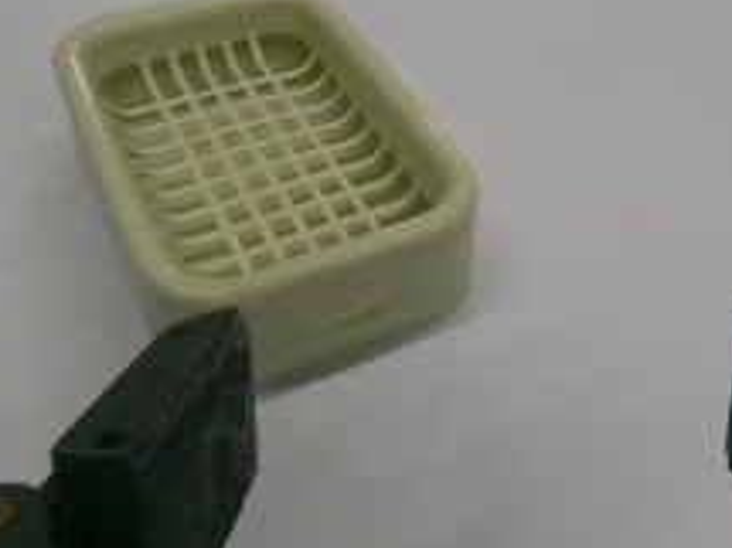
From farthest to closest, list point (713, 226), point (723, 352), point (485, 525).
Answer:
point (713, 226), point (723, 352), point (485, 525)

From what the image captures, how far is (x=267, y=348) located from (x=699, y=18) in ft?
0.788

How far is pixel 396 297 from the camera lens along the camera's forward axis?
7.04 inches

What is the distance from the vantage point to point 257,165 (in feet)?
0.678

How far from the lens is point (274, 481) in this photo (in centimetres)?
16.0

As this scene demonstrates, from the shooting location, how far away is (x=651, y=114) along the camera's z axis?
25.5 centimetres

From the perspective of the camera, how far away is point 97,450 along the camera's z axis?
0.068 m

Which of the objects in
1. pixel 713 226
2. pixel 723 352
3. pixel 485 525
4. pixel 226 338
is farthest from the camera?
pixel 713 226

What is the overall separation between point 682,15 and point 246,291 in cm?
23.9

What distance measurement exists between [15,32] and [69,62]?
86 mm

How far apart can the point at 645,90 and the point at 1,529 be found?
256mm

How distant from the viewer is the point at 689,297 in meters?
0.197

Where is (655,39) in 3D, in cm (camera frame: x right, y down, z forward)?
(11.5, -9.3, 28.8)

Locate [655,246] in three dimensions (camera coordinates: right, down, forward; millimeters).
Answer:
(85, -8, 211)

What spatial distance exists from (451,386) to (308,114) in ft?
0.311

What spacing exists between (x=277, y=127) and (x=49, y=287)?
0.076m

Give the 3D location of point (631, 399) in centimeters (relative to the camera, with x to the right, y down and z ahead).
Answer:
(6.5, 3.1, 17.5)

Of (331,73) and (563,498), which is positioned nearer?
(563,498)

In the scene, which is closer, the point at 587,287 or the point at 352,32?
the point at 587,287

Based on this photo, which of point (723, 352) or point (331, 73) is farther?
point (331, 73)

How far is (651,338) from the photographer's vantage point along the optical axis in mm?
187

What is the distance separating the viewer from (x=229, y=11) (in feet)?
0.773

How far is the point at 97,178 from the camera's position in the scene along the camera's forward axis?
0.185 metres
